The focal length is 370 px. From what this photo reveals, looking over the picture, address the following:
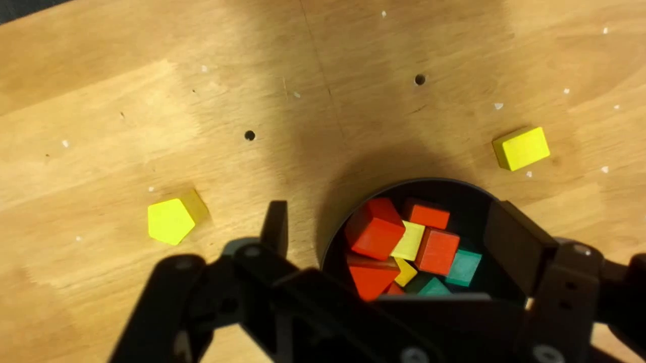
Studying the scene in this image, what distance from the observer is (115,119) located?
32.9 cm

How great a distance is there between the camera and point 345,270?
0.32 meters

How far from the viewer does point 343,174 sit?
0.34m

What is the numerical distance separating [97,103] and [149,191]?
3.50 inches

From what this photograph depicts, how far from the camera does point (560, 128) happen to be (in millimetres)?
340

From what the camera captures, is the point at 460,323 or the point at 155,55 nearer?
the point at 460,323

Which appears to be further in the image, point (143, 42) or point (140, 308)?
point (143, 42)

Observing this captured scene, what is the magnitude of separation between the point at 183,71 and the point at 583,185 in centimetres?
38.1

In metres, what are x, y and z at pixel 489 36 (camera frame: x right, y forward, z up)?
(0.145, 0.325, 0.129)

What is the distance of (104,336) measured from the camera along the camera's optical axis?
0.36 meters

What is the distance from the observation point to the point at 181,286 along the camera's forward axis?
96mm

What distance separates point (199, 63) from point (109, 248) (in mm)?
192

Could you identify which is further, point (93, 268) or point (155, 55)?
point (93, 268)

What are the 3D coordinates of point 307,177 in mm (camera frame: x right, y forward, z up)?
(-15, 341, 6)

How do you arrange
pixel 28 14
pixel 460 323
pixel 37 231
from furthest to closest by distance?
pixel 37 231, pixel 28 14, pixel 460 323

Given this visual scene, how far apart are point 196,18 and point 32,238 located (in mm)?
255

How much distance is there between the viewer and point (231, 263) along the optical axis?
0.365 feet

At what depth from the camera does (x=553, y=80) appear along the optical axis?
13.09 inches

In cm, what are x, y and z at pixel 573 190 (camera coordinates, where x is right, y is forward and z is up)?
(23.6, 35.0, -0.7)

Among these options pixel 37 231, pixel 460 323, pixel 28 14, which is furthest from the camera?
pixel 37 231

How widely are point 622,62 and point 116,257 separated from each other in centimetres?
49.7

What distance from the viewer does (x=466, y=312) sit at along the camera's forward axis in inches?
3.57

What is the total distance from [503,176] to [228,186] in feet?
0.84
